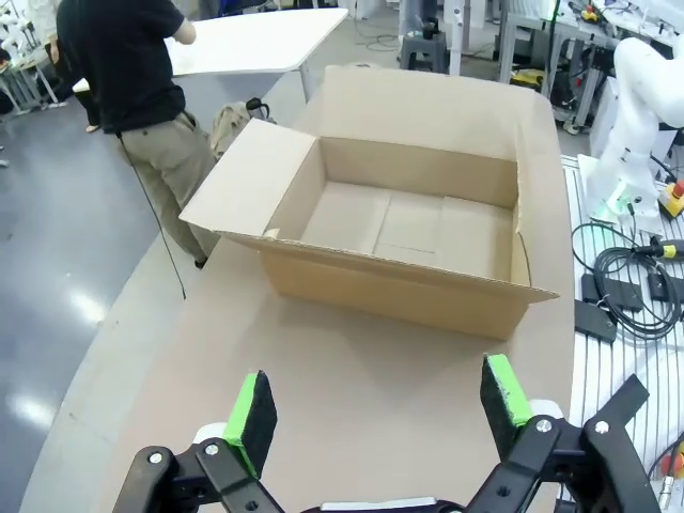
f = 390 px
Prompt: Depth reading at point (66, 356), in centimeters? Round it. Number only.
Response: 152

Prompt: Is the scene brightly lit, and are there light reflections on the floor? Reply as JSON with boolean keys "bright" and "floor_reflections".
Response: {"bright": true, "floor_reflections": true}

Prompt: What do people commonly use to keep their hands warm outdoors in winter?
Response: Gloves or mittens

Prompt: how far away is the point at (406, 224) from the camera in this shot
In centimeters, please. Round it. Number only.
Response: 64

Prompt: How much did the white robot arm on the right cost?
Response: I can't tell from the photo what it cost.

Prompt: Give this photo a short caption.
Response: Gripper facing an open cardboard box

Prompt: Out of point (417, 66) and point (607, 293), which one is the farther away?
Response: point (417, 66)

